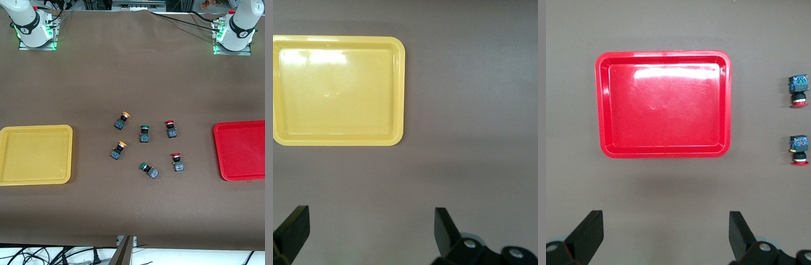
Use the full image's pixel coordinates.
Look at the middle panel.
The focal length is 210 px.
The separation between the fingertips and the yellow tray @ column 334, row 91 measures 0.439m.
